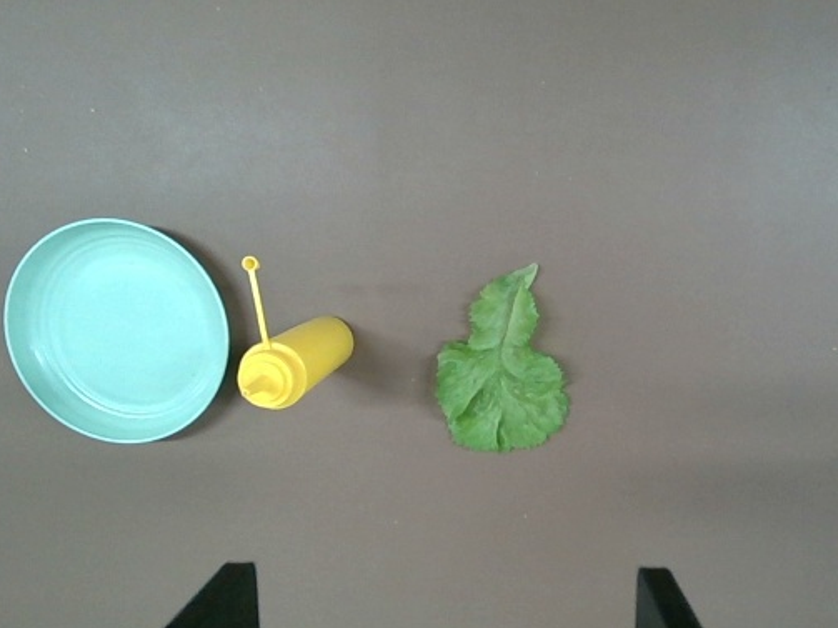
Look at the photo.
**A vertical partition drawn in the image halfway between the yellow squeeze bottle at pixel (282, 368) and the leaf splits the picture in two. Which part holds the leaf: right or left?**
right

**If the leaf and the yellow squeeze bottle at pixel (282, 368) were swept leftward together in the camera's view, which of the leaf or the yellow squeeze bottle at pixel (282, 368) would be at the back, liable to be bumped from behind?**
the leaf

